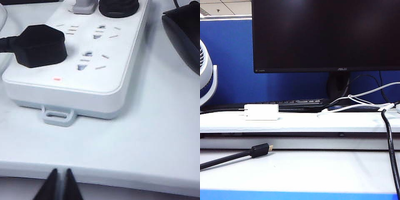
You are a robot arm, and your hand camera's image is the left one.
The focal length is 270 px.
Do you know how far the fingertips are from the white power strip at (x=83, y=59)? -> 12.1 centimeters
